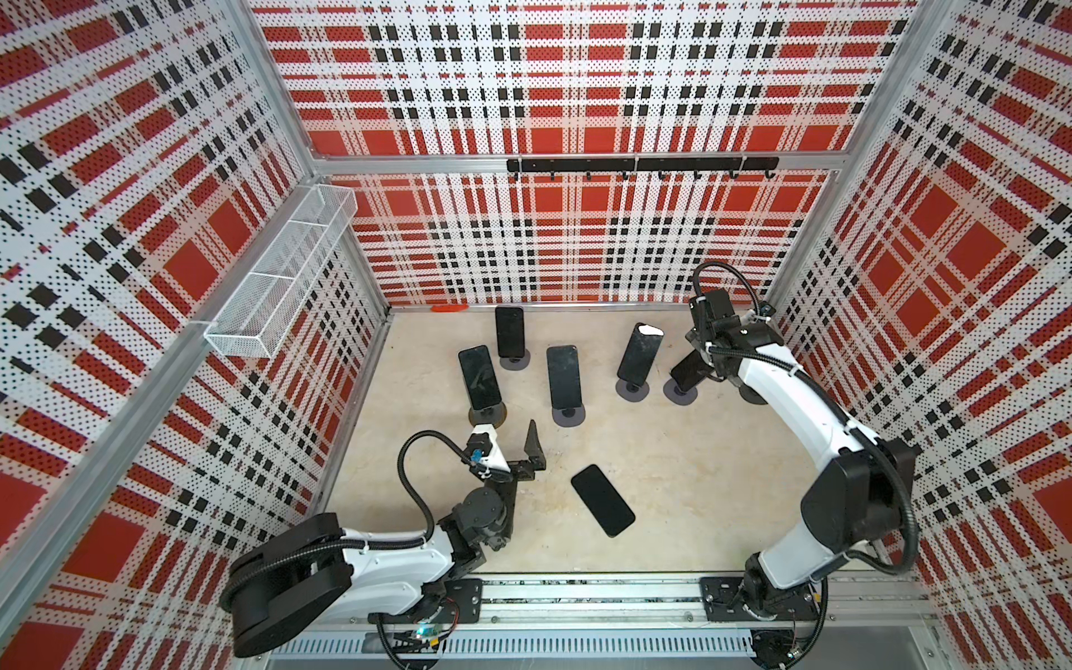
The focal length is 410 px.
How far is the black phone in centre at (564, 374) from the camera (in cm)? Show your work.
Edges: (561, 344), (566, 404)
Physical size ≈ 13.7 cm
Size in pixels = √((566 - 561)² + (404 - 344)²) = 60 px
Depth = focal length × physical size / size in pixels = 410 × 13.7 / 60 = 93.6 cm
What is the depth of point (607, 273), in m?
1.216
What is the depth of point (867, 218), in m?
0.887
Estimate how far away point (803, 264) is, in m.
1.106
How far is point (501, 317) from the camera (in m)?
1.007
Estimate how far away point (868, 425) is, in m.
0.887
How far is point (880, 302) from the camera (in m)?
0.848
